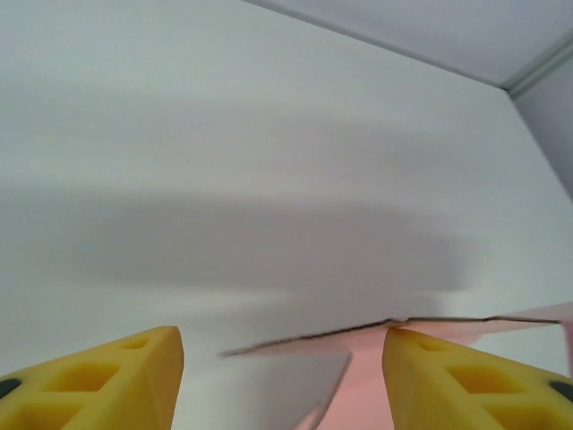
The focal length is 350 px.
> how far away is the paper box @ (367,394) from the camera in this shot
[a] 63 mm
[b] 280 mm
[c] 592 mm
[d] 132 mm
[b]
> how far away is pixel (439,116) from the camera in this shot
[a] 268 mm
[b] 1161 mm
[c] 558 mm
[c]
> how far away is pixel (417,176) from the camera in this shot
[a] 454 mm
[b] 958 mm
[a]
> how far away is pixel (264,205) from the camera in this shot
[a] 321 mm
[b] 536 mm
[a]
> how far away is pixel (235,48) from the camera in this shot
[a] 116 mm
[b] 406 mm
[c] 217 mm
[d] 761 mm
[b]
> how far away is pixel (83,303) from the camera in this shot
[a] 130 mm
[b] 221 mm
[b]
> Along the viewing direction, how far away is pixel (62,298)?
[a] 217 mm
[b] 133 mm
[a]
